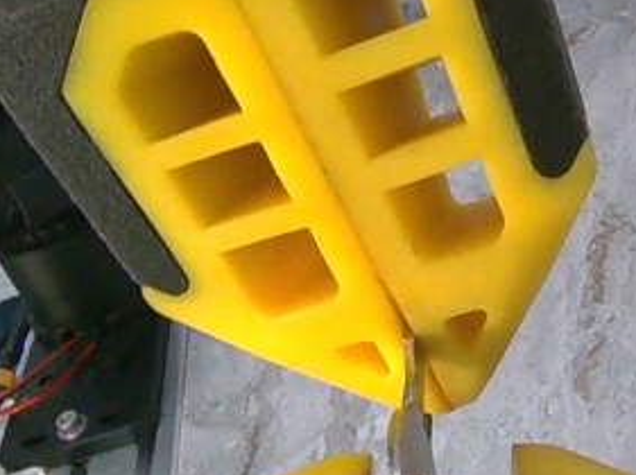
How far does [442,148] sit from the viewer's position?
0.085 metres

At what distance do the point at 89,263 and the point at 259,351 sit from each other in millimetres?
352

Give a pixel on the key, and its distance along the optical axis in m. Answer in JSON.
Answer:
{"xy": [415, 458], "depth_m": 0.089}

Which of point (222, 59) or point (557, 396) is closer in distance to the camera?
point (222, 59)

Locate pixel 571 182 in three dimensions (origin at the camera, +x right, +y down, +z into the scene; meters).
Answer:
(0.025, -0.005, 0.085)

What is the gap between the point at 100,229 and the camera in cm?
9.6

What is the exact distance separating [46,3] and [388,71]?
0.031 metres

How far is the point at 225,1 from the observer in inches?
3.11

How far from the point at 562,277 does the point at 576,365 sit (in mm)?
56

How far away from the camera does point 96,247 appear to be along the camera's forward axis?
441 millimetres

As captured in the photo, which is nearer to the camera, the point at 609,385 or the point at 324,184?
the point at 324,184

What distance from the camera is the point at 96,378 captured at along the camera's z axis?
0.435 m

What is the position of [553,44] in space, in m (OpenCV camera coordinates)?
(0.021, -0.018, 0.077)

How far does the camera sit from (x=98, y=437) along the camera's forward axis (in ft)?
1.323

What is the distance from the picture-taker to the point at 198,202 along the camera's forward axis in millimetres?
93

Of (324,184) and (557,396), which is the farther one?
(557,396)

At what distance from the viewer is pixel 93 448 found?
40.6cm
